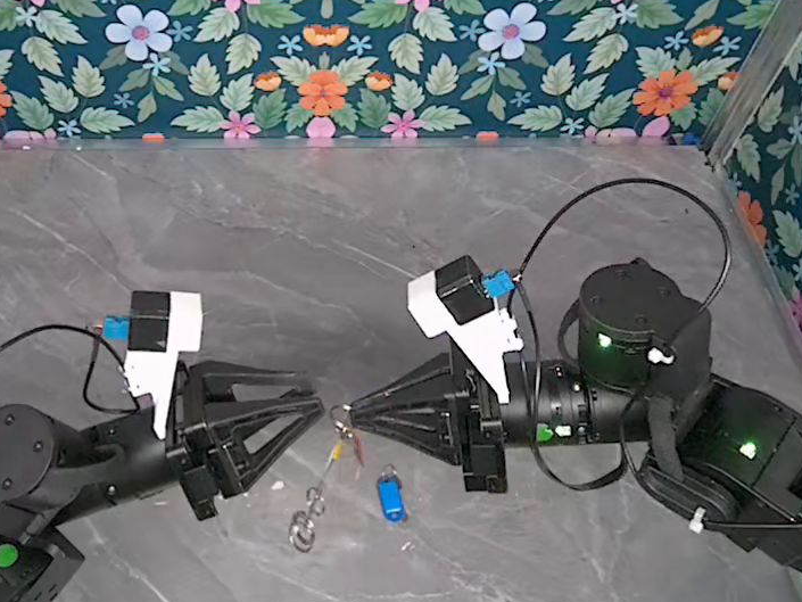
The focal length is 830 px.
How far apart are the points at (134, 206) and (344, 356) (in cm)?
36.8
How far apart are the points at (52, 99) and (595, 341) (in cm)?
91.3
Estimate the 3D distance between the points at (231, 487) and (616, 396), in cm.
26.0
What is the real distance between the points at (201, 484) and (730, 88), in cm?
102.1
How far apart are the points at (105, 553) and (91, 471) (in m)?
0.427
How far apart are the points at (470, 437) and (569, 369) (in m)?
0.082
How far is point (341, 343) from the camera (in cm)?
101.9
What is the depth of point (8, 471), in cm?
49.3
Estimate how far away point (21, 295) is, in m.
1.074
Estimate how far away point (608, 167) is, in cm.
120.8
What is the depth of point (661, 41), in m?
1.135
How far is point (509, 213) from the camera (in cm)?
115.3
